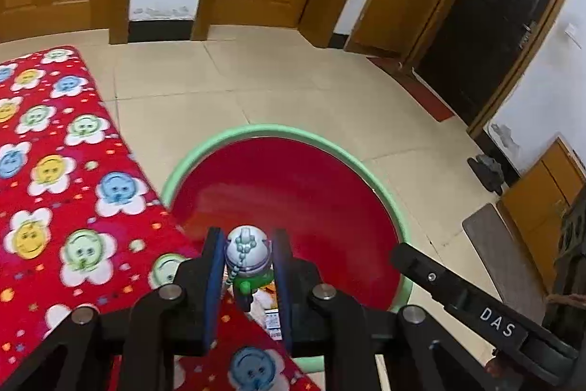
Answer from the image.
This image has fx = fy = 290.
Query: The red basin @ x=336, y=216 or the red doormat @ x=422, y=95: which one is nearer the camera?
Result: the red basin
